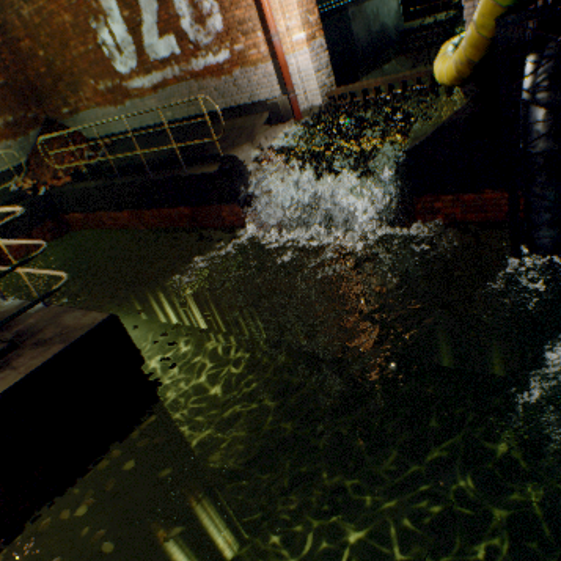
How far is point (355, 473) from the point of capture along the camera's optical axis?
897 centimetres

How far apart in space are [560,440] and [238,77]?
10.00 meters

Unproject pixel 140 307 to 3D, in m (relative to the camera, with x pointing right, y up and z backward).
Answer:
(-4.29, -0.99, -16.23)

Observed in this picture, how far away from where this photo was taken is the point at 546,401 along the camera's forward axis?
23.8 ft

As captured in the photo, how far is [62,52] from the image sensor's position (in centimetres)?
1563

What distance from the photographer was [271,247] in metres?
11.0

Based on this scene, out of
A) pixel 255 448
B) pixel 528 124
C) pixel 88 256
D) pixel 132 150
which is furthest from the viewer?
pixel 88 256

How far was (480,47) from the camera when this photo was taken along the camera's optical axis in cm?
633

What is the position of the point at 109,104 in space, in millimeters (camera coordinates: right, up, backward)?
(-4652, 4657, -15568)

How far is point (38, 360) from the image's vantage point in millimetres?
5433

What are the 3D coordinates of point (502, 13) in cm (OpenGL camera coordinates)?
(239, 276, -574)

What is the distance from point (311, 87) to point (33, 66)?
9872mm

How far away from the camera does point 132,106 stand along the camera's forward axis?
1497cm

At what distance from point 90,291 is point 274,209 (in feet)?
28.0

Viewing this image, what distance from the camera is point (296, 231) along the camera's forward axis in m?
10.3

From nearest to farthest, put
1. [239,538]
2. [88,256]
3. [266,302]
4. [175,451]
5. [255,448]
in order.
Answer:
1. [175,451]
2. [239,538]
3. [255,448]
4. [266,302]
5. [88,256]

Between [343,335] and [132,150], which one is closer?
[343,335]

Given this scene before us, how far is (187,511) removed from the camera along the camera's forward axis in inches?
262

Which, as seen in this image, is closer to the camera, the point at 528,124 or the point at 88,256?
the point at 528,124

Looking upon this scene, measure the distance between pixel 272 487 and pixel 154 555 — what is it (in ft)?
10.7

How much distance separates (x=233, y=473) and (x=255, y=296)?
4.27 m

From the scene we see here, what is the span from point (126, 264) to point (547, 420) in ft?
38.9

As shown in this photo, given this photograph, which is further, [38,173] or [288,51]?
[38,173]
